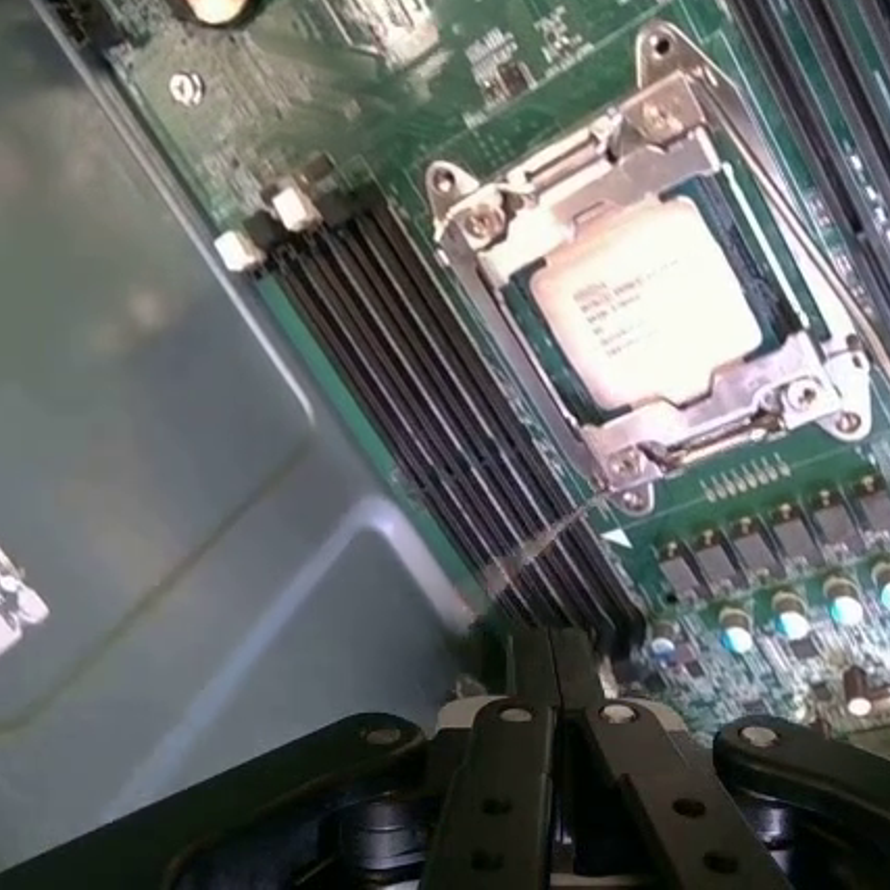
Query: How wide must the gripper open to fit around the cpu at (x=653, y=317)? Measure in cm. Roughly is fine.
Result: I'd put it at 4cm.
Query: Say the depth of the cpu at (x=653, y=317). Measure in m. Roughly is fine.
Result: 0.19m or so.
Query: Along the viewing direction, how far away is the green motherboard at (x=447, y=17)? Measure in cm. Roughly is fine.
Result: Its depth is about 18cm.
